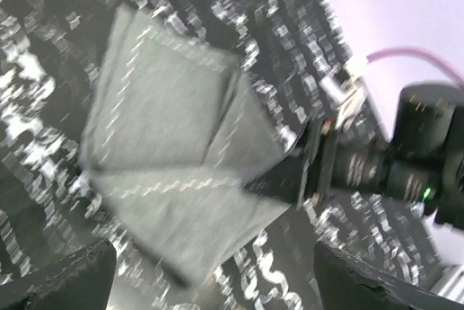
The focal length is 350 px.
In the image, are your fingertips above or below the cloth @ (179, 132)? In the image, the fingertips are below the cloth @ (179, 132).
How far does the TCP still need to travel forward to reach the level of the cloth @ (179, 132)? It's 28.0cm.
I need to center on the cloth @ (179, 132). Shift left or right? Left, no doubt.
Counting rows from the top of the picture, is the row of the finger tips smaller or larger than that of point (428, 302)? The row number is smaller for the finger tips.
